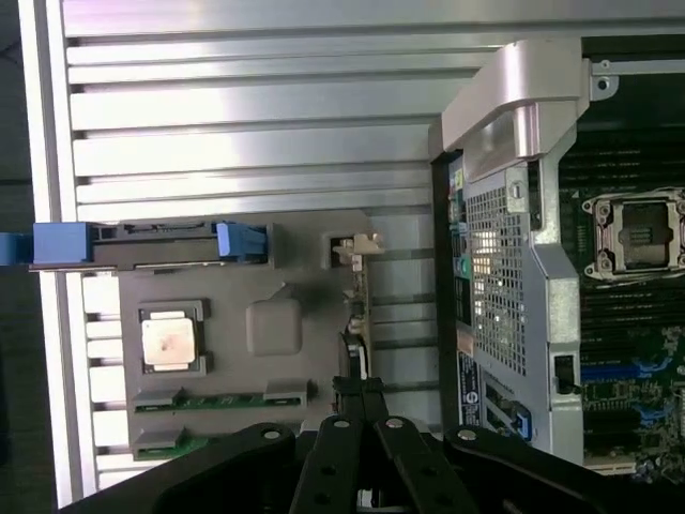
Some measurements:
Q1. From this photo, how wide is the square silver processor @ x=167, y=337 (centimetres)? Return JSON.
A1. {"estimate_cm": 4.3}

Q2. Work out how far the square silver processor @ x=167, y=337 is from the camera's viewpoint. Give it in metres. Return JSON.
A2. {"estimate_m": 0.350}

